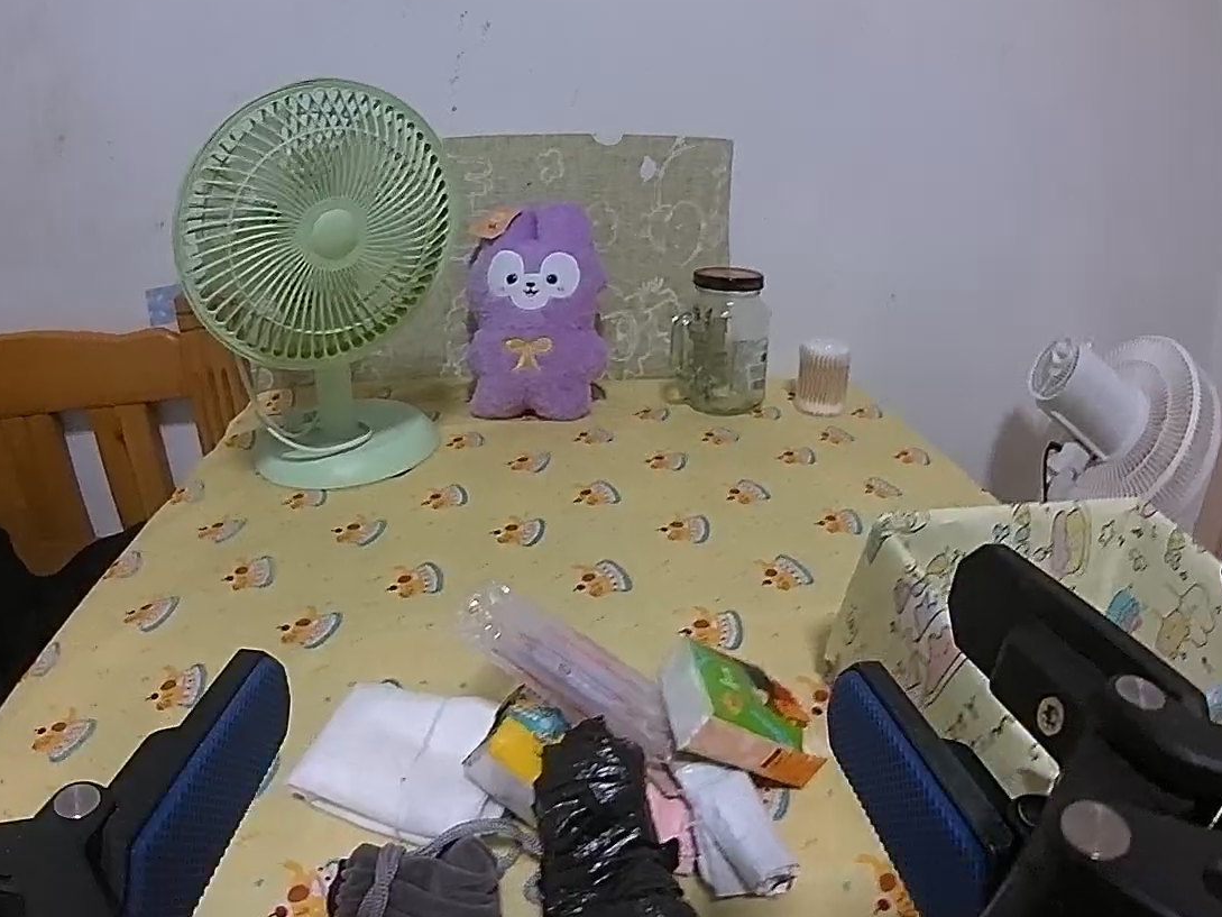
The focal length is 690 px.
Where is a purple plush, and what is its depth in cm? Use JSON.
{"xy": [536, 278], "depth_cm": 67.0}
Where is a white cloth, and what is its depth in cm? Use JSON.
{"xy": [387, 766], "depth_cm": 26.9}
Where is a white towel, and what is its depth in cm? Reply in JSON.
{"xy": [743, 856], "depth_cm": 22.5}
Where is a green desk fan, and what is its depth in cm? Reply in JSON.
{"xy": [312, 228], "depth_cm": 43.9}
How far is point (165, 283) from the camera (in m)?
0.714
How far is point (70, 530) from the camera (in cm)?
81.7
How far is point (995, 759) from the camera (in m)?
0.176
